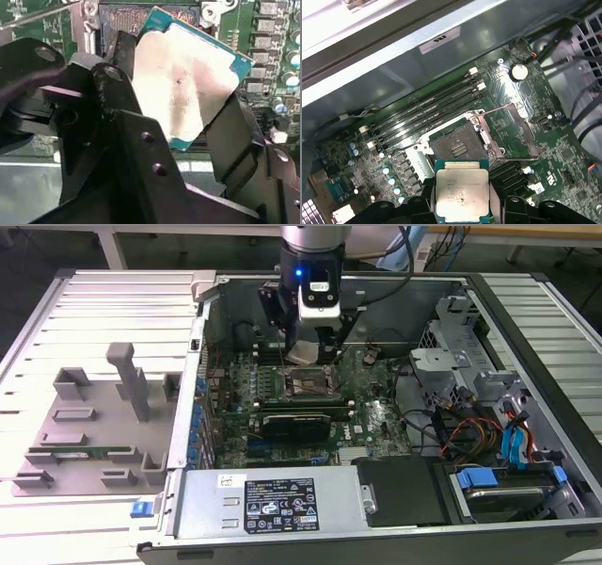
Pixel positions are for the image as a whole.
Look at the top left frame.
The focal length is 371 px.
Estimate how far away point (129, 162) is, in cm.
7.8
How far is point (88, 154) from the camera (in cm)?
9.8
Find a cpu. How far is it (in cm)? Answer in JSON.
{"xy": [183, 84], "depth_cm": 14.3}
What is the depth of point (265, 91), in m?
0.248
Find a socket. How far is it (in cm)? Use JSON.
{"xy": [135, 18], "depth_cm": 22.1}
